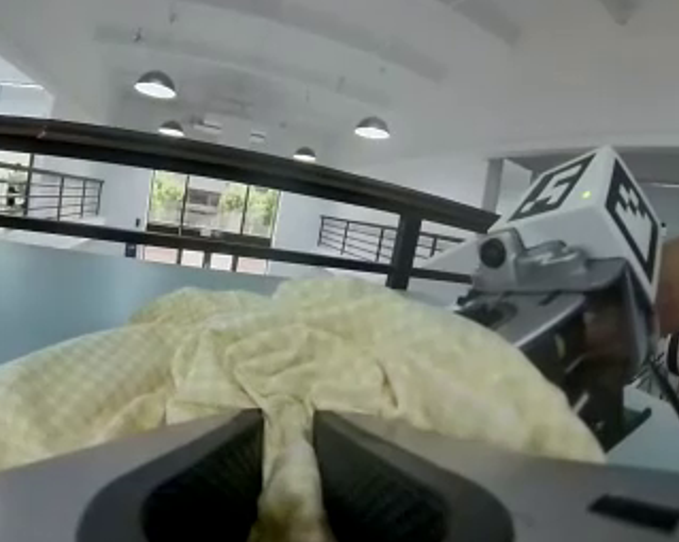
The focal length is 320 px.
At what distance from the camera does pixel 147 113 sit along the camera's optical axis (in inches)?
217.64

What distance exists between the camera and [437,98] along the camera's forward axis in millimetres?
5149

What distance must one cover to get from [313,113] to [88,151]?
6.404 m

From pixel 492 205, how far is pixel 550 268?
5036 millimetres

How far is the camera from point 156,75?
3.019 m

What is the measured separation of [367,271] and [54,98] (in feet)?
17.678

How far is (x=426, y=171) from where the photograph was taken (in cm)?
551.9

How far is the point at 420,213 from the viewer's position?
0.963 m

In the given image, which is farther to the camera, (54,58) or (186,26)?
(186,26)

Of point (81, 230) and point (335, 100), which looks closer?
point (81, 230)

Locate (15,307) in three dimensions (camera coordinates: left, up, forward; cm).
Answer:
(33.5, -4.4, 23.4)

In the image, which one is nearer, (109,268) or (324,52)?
(109,268)

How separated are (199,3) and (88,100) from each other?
2892 millimetres

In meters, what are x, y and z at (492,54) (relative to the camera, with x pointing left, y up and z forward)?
(-2.302, 3.047, 3.945)

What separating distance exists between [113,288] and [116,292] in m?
0.018

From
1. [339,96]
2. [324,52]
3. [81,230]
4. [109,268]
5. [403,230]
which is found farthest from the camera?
[339,96]

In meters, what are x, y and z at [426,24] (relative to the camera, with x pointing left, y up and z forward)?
(-1.258, 3.203, 3.577)

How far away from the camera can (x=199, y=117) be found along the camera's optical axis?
5.959 meters

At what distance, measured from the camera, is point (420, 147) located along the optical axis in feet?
18.478

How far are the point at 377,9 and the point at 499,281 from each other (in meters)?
4.638

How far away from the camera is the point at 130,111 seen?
5387mm

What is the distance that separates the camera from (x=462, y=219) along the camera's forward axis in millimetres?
1062

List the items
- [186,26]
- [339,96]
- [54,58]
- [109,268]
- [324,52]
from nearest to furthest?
[109,268], [54,58], [186,26], [324,52], [339,96]
